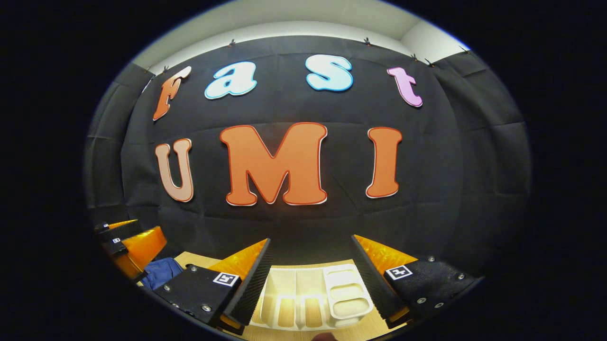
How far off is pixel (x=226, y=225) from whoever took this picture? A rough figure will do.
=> Approximately 19in.
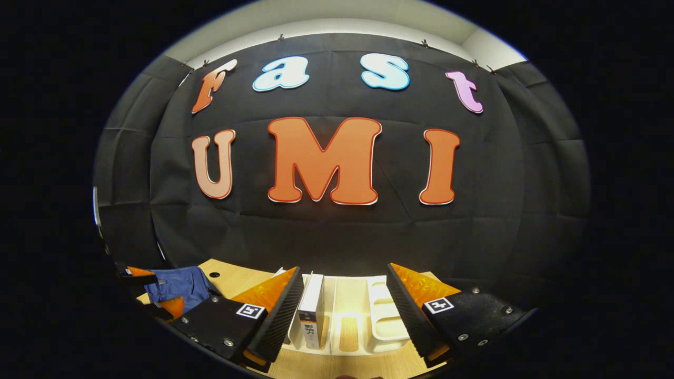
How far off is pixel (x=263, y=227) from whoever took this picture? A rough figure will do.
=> Approximately 22in.
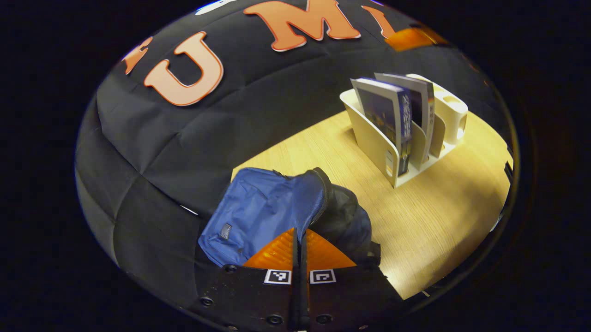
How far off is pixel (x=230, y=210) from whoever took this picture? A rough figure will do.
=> Approximately 15in.
